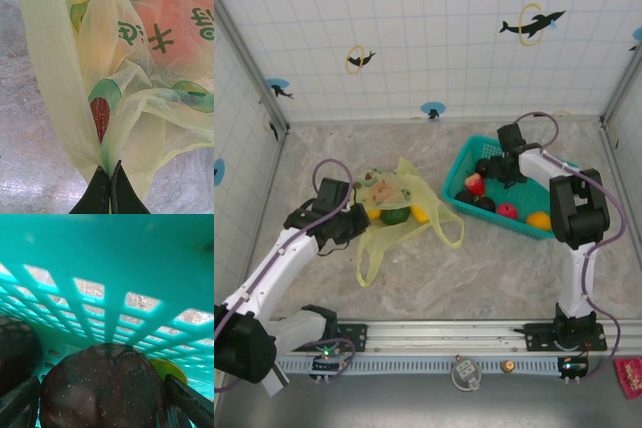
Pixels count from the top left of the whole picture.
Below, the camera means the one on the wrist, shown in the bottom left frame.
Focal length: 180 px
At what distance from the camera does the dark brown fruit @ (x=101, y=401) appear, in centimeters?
6.9 cm
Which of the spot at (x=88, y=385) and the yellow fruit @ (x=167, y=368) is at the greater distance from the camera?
the yellow fruit @ (x=167, y=368)
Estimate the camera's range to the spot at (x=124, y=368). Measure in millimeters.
79 mm
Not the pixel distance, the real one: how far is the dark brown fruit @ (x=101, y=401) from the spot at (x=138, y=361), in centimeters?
2.6 cm
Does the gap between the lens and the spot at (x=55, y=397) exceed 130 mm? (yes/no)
no
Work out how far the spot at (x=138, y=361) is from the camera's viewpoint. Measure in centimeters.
8.3 cm
